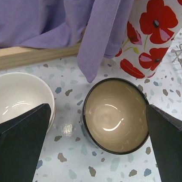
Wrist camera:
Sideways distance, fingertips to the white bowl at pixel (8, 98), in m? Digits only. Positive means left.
0.157
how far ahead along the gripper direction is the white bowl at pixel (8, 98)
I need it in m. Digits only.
0.083
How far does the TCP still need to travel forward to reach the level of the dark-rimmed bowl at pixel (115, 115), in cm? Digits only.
8.4
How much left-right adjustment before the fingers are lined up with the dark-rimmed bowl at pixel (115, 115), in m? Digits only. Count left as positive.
-0.025
